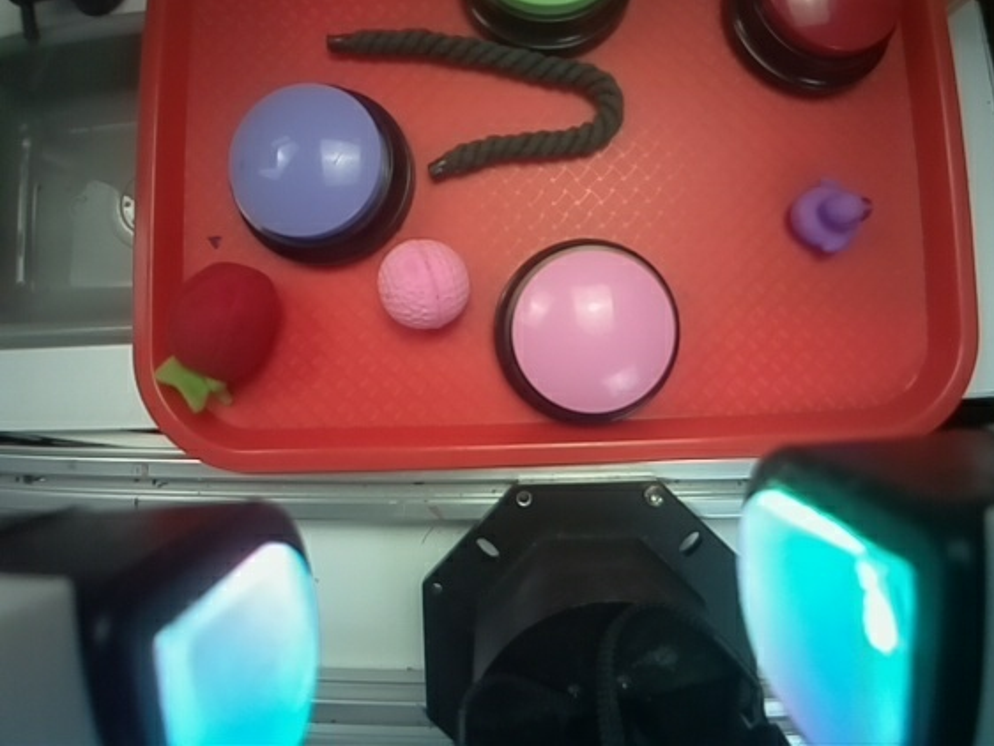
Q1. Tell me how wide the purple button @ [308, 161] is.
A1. A gripper closing on the purple button @ [308, 161] needs an opening of about 2.9 inches.

